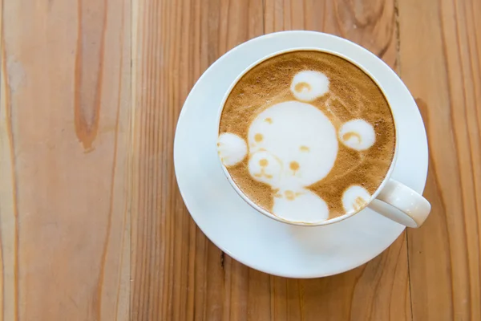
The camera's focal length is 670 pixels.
[request] need width of the saucer seen at (260, 229)
Options: 305 mm | 150 mm
[reply] 150 mm
[request] I'm about to grab the coffee cup seen at (313, 140). How wide is it?
Options: 194 mm | 109 mm
[reply] 109 mm
[request] What size is the white ceramic cup seen at (386, 192) along its longest edge?
Options: 41 mm | 73 mm | 231 mm | 130 mm
[reply] 130 mm
[request] From the saucer seen at (260, 229), how far is the white ceramic cup seen at (386, 192)?
Options: 81 mm | 168 mm
[reply] 81 mm
